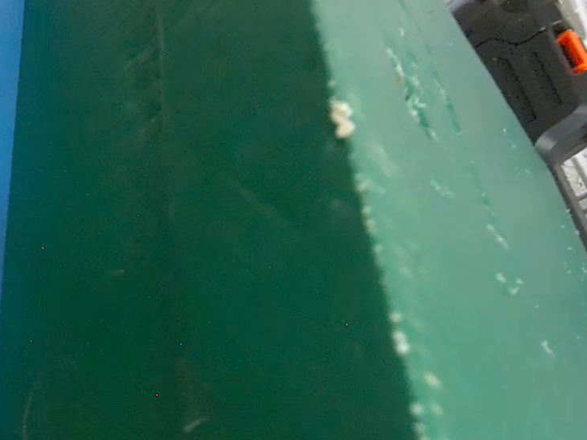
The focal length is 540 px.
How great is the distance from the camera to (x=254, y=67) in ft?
0.375

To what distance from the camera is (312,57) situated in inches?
4.13

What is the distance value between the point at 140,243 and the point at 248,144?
0.106 ft

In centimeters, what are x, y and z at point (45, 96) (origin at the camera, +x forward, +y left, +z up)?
(18.2, 8.7, 4.2)

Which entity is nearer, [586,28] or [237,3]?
[237,3]

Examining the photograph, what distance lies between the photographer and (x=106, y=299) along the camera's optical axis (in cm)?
11.9

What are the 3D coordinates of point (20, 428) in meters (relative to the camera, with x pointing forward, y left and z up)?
(0.124, 0.071, -0.051)

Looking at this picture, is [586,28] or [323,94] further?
[586,28]

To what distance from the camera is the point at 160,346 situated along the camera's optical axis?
102 mm

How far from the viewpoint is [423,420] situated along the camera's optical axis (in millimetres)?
71

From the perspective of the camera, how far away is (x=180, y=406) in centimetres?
9.4

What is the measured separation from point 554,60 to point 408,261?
1.510ft

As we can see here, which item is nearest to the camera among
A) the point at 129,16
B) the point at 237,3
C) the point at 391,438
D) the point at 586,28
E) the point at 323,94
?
the point at 391,438

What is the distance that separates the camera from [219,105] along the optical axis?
118mm

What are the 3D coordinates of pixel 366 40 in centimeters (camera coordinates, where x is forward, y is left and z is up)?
(12.6, -1.3, 3.3)

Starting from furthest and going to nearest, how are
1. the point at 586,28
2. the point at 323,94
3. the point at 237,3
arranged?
the point at 586,28
the point at 237,3
the point at 323,94

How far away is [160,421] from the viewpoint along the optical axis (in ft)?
0.313

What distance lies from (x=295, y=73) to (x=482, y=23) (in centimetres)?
46.6

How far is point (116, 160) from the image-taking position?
0.138m

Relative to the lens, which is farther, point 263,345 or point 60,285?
point 60,285

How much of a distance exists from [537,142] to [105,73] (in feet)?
1.368

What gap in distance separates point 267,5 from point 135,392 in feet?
0.256
